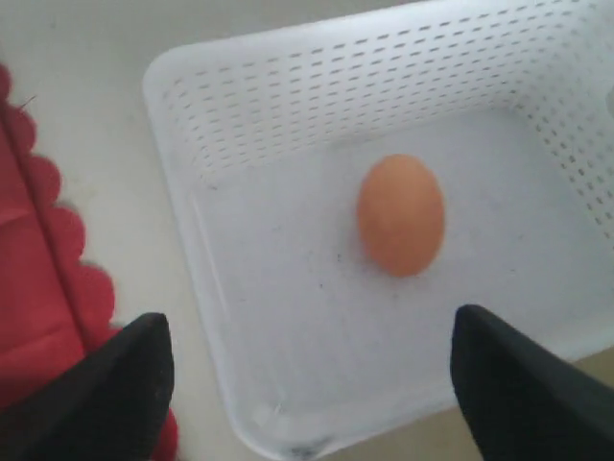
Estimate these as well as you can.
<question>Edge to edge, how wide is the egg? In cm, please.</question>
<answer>4.1 cm</answer>
